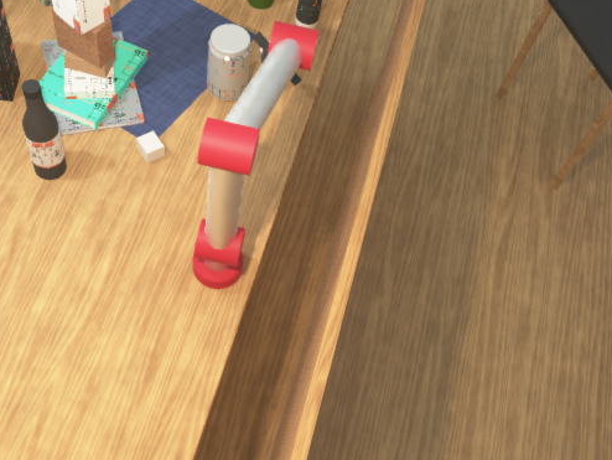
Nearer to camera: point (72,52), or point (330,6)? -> point (72,52)
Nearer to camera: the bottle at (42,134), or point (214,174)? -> point (214,174)
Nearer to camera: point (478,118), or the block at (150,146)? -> the block at (150,146)
